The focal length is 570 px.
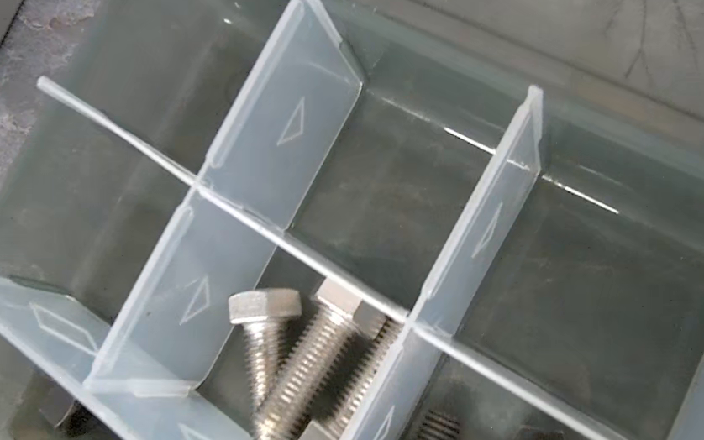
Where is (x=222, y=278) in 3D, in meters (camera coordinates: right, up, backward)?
(-0.043, -0.019, -0.193)

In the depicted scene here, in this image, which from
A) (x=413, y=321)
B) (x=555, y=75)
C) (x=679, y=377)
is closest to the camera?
(x=413, y=321)

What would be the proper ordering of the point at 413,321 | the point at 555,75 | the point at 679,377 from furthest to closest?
the point at 555,75 → the point at 679,377 → the point at 413,321

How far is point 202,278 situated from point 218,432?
0.157 ft

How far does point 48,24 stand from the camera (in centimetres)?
29.0

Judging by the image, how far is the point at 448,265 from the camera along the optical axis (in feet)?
0.457

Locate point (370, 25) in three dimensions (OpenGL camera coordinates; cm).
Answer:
(0.6, 5.4, -18.1)

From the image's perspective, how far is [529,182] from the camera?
7.18 inches

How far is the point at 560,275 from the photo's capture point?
17.9cm

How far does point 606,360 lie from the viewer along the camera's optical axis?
16.8 cm

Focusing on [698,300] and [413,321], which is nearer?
[413,321]

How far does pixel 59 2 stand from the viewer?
0.955 feet

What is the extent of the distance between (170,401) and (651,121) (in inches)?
7.06

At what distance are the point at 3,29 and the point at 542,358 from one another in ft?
0.926

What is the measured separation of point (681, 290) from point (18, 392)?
9.60 inches

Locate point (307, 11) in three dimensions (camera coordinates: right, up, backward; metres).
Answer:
(-0.012, 0.056, -0.177)

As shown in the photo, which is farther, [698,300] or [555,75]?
[555,75]

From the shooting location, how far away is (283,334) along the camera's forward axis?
19.3 centimetres

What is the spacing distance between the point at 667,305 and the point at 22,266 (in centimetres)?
22.2

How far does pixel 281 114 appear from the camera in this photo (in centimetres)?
18.5

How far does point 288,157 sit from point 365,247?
1.54 inches

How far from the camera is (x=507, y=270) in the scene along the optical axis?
18.5 cm
